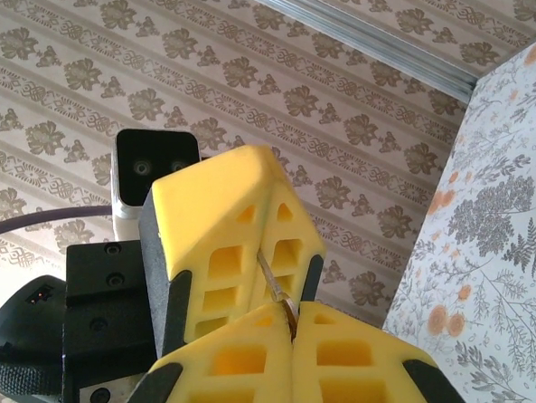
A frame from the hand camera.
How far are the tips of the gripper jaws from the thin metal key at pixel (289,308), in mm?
~9 millimetres
